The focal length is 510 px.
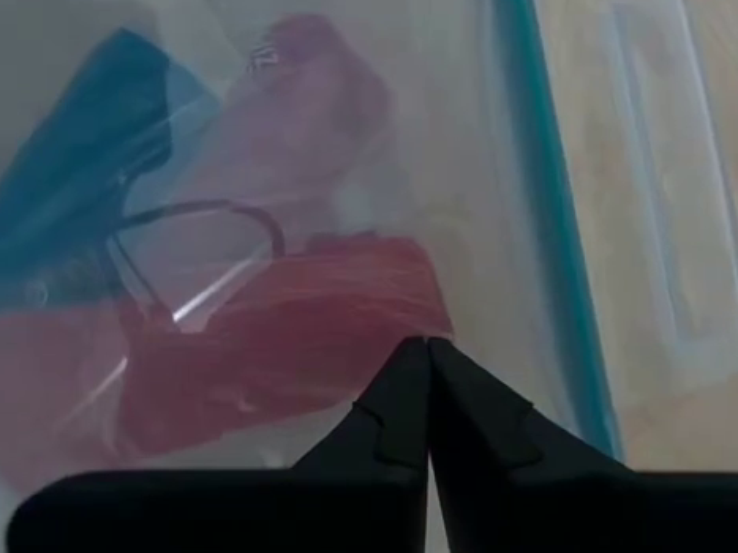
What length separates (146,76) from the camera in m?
0.145

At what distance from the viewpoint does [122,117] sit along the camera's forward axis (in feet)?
0.475

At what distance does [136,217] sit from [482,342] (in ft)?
0.339

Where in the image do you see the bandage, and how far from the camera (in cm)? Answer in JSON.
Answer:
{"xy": [57, 139], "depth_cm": 14.6}

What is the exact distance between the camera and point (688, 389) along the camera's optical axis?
6.10 inches

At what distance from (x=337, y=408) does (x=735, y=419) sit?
0.402ft

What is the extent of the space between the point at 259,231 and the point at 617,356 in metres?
0.112

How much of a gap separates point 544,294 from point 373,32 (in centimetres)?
9.0

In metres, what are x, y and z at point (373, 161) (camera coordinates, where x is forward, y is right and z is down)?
(0.143, 0.001, -0.032)

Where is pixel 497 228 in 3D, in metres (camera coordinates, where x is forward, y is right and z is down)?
(0.147, 0.037, -0.014)

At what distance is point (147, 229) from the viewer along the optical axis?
0.143m

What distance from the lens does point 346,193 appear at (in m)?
0.142

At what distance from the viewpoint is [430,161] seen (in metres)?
0.144

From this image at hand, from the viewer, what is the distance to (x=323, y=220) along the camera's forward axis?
14.2 cm

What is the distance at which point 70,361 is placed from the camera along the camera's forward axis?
0.477 feet
